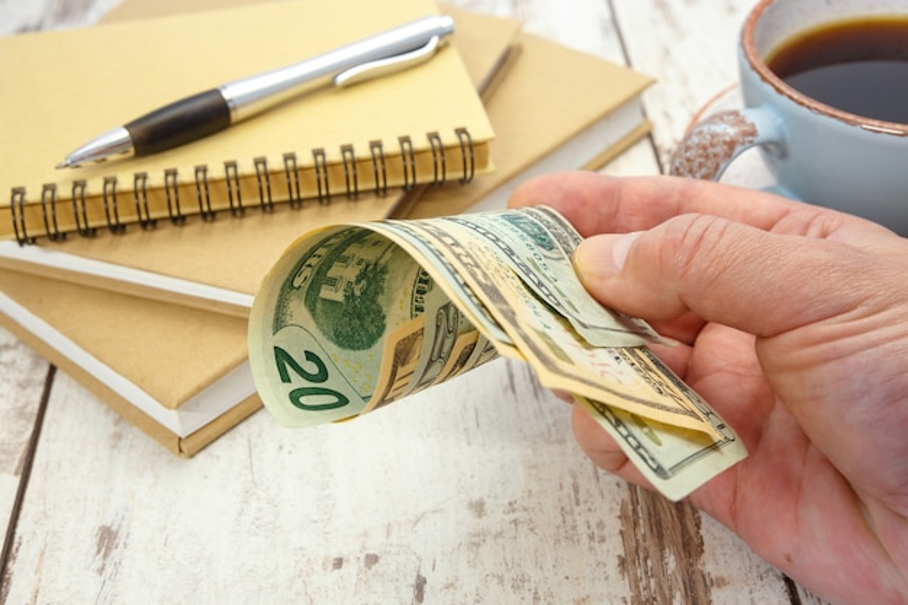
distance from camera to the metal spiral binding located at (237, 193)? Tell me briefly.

Roughly 43.7 centimeters from the viewpoint.

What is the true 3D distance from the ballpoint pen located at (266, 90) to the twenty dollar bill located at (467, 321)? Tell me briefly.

Best guess: 12.6 centimeters.

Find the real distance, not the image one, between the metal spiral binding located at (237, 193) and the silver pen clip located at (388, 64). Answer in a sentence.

It's about 6.8 centimeters.

